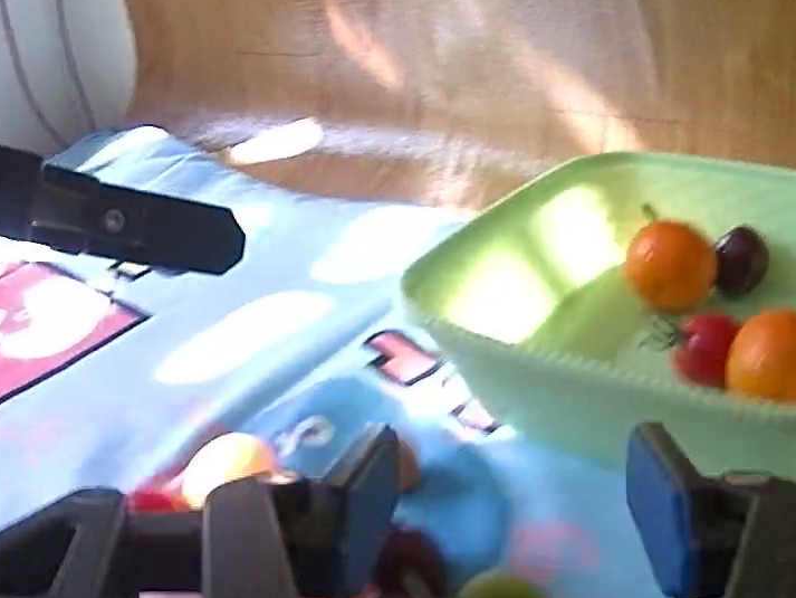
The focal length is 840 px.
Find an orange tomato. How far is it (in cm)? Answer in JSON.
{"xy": [668, 262], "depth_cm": 33.7}
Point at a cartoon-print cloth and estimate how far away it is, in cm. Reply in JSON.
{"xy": [3, 378], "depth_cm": 35.7}
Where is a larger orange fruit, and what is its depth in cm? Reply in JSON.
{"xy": [779, 358], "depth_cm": 25.1}
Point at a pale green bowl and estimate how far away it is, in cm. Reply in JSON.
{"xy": [530, 302], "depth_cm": 35.9}
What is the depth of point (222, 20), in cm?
59.0
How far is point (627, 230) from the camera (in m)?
0.40
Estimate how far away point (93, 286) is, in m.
0.43
